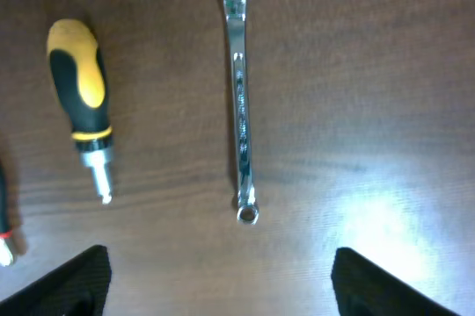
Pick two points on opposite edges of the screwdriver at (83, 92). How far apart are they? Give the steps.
Actual size: about 12.2 cm
Endpoints: (64, 19), (111, 199)
Size in pixels = sqrt((111 - 64)^2 + (199 - 19)^2) = 186 px
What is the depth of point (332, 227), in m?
0.21
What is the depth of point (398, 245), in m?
0.21
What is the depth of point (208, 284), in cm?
23.6
